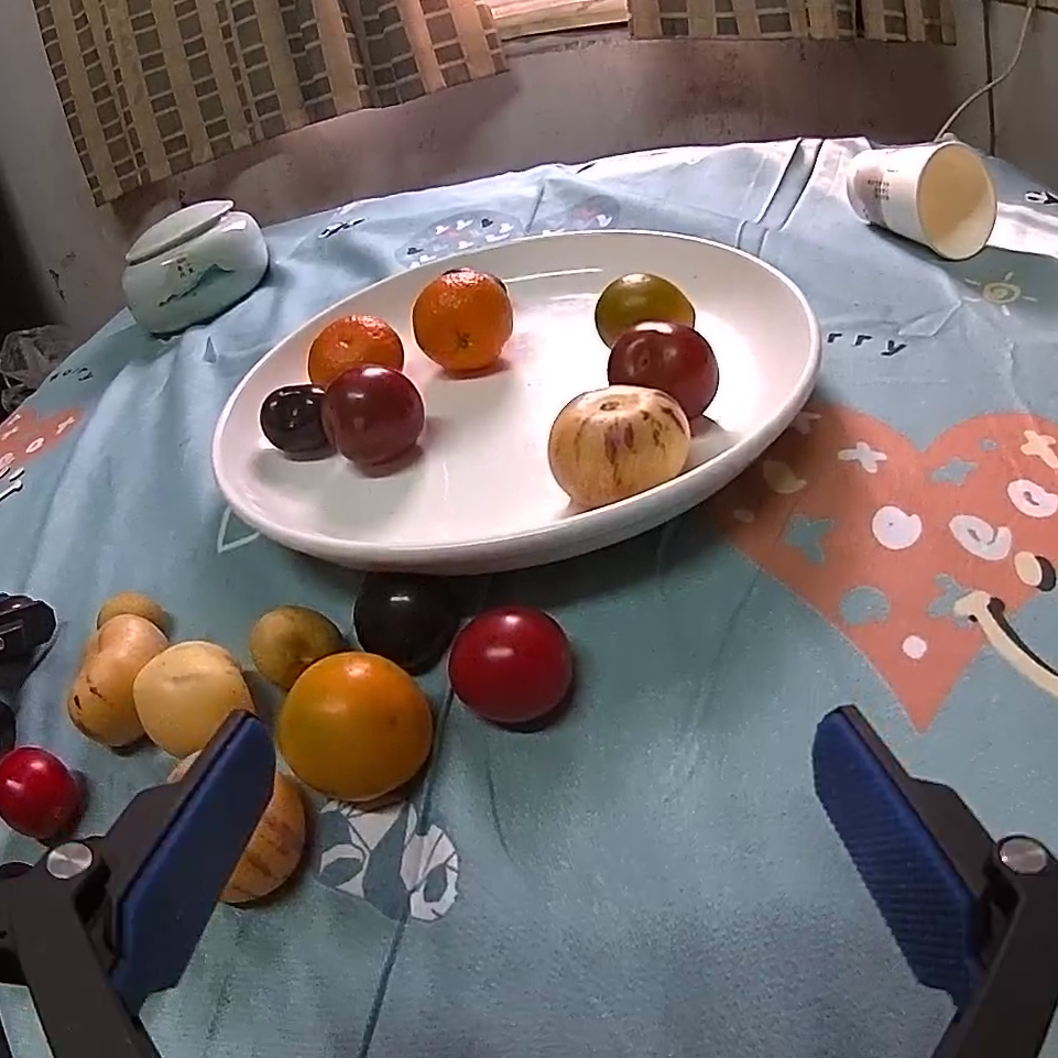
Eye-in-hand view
- To set a cup down right next to the paper cup, which side of the image should it go on, right or left?
[a] left
[b] right
- b
- If they were exactly equal in size, which would fill more of the frame: the paper cup or the large orange at x=351, y=729?
[a] the paper cup
[b] the large orange
- b
- At a constant speed, which of the paper cup or the large orange at x=351, y=729 would the camera reach later if heading straight for it?
[a] the large orange
[b] the paper cup
- b
- Would a person facing the camera see the paper cup to the left of the red fruit at x=511, y=664?
[a] no
[b] yes
- b
- If a detector's box for the large orange at x=351, y=729 landed squarely on the red fruit at x=511, y=664, is the box displaced to the left or right of where it belongs?
[a] left
[b] right
- b
